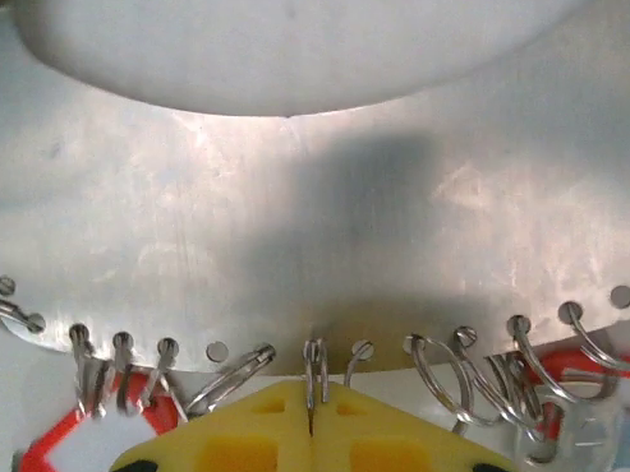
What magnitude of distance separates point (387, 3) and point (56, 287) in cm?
9.2

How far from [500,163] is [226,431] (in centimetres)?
7.0

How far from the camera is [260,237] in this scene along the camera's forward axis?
10.5 centimetres

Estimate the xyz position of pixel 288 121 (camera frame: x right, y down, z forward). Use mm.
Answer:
(-5, -23, 101)

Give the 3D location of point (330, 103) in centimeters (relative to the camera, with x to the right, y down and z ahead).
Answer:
(0.3, -2.7, 10.1)

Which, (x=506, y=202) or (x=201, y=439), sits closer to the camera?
(x=201, y=439)

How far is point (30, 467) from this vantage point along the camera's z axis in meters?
0.127

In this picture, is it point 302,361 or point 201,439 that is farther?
point 302,361

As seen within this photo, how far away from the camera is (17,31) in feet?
0.344

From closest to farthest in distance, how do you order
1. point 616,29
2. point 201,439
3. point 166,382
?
point 201,439 < point 616,29 < point 166,382

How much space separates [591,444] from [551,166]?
0.062m

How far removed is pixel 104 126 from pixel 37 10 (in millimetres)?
29

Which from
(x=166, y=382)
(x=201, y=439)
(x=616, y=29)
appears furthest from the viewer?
(x=166, y=382)

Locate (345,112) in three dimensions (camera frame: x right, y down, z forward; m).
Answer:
(0.006, -0.025, 0.100)

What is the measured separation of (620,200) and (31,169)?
12.1 centimetres

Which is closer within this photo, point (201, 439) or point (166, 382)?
point (201, 439)

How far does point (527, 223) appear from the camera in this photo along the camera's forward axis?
0.327ft

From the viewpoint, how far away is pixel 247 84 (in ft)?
0.341

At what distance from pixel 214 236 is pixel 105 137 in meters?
0.031

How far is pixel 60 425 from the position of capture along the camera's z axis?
0.125 metres

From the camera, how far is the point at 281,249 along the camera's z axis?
105 mm

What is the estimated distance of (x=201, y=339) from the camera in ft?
0.358

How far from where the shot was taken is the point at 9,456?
129 mm
